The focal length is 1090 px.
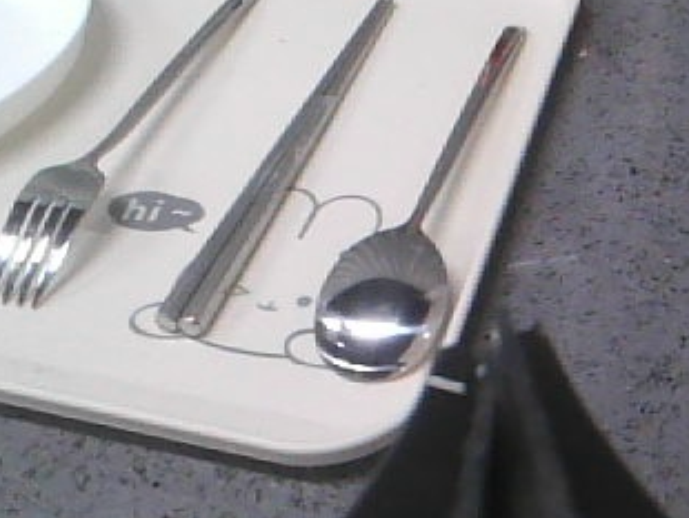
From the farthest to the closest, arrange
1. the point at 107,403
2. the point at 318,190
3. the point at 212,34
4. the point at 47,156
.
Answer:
the point at 212,34
the point at 47,156
the point at 318,190
the point at 107,403

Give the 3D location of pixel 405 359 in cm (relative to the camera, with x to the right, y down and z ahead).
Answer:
(1.7, 2.7, 30.5)

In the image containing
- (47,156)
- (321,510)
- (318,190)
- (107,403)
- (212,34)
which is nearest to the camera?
(321,510)

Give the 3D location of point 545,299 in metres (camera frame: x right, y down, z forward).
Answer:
(0.059, 0.012, 0.323)

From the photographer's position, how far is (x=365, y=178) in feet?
1.207

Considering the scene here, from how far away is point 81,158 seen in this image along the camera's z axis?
369 millimetres

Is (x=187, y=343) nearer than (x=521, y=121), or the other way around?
(x=187, y=343)

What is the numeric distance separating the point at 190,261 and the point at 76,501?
83 mm

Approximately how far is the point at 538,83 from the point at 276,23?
0.387ft

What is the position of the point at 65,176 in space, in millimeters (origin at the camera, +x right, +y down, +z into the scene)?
(-87, -27, 357)

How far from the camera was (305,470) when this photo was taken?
0.289 m

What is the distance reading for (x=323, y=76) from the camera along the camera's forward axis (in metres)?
0.409

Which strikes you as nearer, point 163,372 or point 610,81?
point 163,372

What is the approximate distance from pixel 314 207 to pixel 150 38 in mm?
128

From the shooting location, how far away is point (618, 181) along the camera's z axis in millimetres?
358

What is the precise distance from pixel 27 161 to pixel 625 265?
0.206 m

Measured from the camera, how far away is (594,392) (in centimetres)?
29.7

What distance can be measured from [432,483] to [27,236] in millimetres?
280

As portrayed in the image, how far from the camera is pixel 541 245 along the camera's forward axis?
1.113 feet

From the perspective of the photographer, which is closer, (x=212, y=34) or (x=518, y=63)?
(x=518, y=63)

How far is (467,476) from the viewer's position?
0.288 feet

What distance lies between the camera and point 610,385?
29.7 cm

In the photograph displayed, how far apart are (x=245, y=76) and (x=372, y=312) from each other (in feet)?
0.465
